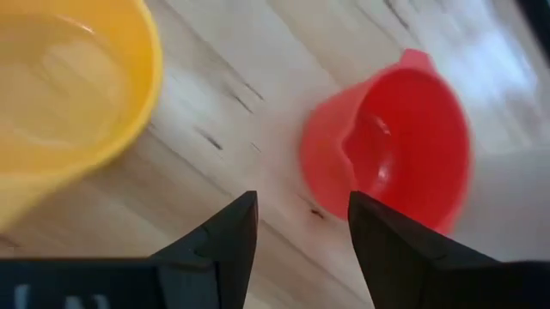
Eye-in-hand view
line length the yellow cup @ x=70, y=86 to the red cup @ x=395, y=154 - 17.4 cm.
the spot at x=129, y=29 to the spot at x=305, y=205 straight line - 12.5 cm.
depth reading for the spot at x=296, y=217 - 16.7 cm.
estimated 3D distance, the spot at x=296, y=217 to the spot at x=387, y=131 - 7.7 cm.
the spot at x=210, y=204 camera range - 14.4 cm.
